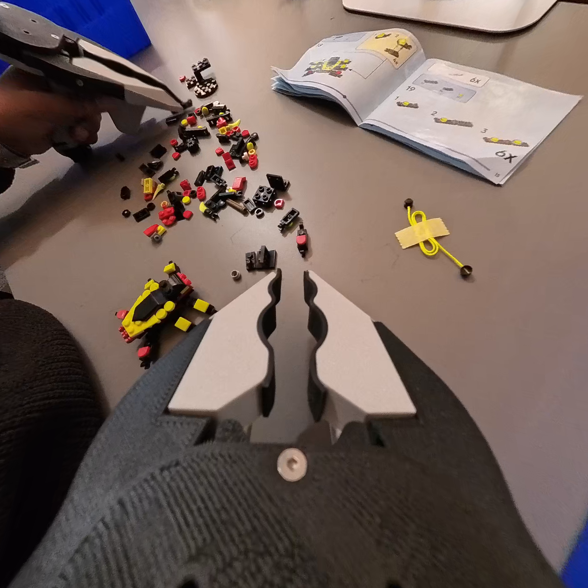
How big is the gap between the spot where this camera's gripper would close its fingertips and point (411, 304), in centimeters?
8.4

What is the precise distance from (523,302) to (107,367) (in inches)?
12.01

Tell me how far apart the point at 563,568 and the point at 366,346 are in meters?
0.146

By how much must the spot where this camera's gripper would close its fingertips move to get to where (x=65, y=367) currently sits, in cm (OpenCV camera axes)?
(-18.0, 7.2, 4.2)

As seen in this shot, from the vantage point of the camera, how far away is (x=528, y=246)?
16.4 cm

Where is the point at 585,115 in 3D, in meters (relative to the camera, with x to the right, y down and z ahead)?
(0.222, -0.136, 0.188)

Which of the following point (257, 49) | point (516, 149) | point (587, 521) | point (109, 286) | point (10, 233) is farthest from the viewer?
point (257, 49)

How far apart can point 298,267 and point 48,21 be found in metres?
0.354

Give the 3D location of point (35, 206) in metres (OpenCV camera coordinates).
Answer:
(-0.325, -0.111, 0.311)

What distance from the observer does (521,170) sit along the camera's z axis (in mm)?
184

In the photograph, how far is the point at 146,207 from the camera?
0.263 m

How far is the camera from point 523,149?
0.607 ft

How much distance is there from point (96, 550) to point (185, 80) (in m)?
0.466

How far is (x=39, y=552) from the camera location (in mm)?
43

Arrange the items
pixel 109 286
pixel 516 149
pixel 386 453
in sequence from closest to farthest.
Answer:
pixel 386 453 → pixel 516 149 → pixel 109 286

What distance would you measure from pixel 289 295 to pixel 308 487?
5.82 inches

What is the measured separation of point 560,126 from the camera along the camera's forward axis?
19.0 cm

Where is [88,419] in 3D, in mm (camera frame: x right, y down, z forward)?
(-154, 94, 185)

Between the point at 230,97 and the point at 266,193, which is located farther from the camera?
the point at 230,97

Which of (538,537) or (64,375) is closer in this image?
(538,537)

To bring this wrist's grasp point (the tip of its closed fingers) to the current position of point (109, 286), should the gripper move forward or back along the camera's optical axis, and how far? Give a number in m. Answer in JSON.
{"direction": "forward", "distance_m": 0.082}

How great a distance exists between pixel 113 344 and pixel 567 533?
0.304 m

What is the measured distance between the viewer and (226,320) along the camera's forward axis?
9.4 centimetres

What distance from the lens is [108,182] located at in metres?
0.295

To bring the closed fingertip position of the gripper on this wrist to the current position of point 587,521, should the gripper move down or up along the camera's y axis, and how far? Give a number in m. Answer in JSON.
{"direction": "down", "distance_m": 0.119}

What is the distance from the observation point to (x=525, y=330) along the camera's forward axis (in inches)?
5.80
